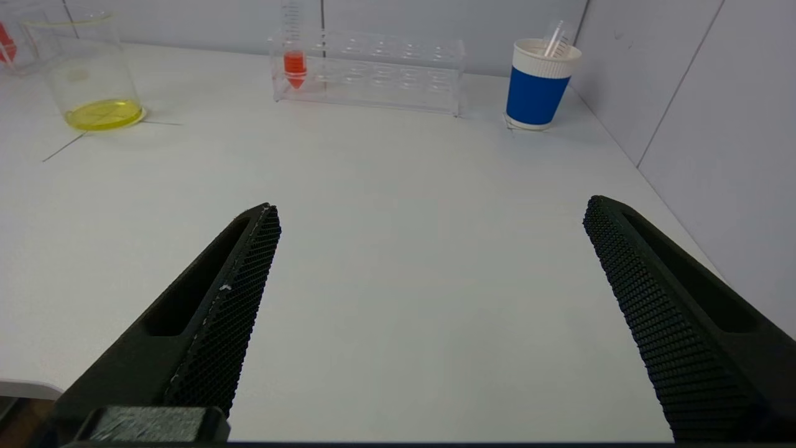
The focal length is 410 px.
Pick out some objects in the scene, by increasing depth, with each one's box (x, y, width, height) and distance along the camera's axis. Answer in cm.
clear beaker with yellow liquid: [23, 4, 121, 127]; 38.7 cm
blue and white paper cup: [506, 39, 75, 91]; 45.9 cm
clear plastic tube: [541, 20, 33, 38]; 47.7 cm
centrifuge tube with red liquid: [284, 50, 23, 39]; 49.5 cm
clear plastic tube: [282, 0, 25, 89]; 49.6 cm
clear plastic tube rack: [269, 29, 196, 86]; 61.8 cm

